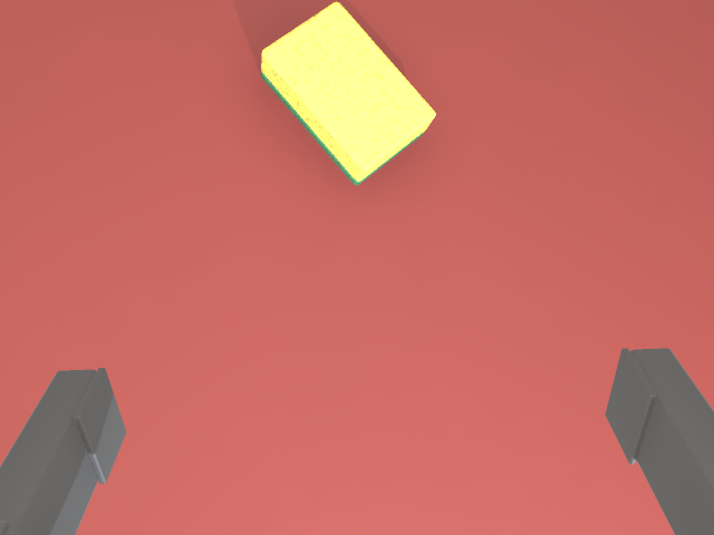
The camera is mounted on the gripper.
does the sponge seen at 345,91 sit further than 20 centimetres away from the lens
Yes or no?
yes
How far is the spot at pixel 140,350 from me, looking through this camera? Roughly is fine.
31 centimetres
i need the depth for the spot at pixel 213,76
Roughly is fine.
35 centimetres
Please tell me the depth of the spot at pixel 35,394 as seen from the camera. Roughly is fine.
30 centimetres
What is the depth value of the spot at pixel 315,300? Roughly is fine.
33 centimetres
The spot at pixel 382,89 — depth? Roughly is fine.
34 centimetres
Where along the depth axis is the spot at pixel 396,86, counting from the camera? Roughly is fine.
34 centimetres
